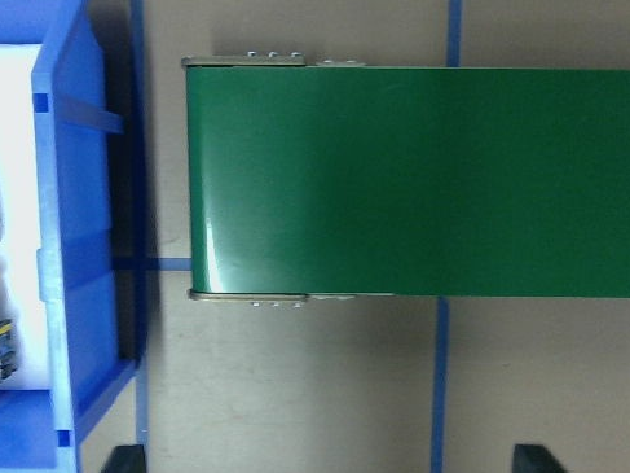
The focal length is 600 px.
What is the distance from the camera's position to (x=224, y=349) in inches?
18.82

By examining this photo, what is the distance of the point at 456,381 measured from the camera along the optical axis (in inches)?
19.19

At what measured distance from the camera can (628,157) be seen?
406 mm

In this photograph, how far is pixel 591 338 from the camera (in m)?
0.488

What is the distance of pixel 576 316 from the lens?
486mm

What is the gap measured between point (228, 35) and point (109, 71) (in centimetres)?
9.5

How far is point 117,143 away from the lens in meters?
0.458

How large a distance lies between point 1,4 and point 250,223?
0.717ft

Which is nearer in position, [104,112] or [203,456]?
[104,112]

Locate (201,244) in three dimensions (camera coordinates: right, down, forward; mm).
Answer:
(-77, 5, 401)

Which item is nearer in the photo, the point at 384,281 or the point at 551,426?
the point at 384,281

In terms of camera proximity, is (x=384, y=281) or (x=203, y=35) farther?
(x=203, y=35)

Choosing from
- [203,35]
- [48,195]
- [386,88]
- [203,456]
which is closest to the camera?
[48,195]

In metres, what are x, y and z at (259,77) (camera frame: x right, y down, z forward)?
(-0.036, -0.104, 0.390)

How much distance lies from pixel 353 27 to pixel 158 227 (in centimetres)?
21.4

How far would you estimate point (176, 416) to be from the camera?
0.482 meters

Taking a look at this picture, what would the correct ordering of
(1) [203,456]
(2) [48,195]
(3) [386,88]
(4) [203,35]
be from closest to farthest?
(2) [48,195] < (3) [386,88] < (4) [203,35] < (1) [203,456]

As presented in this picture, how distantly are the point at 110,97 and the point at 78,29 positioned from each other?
0.098 meters

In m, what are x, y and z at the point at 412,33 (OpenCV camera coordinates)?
(0.073, -0.154, 0.459)

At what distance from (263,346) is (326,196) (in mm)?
148

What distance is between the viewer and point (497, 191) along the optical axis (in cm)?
40.5

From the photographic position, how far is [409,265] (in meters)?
0.407

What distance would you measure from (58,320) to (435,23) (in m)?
0.339
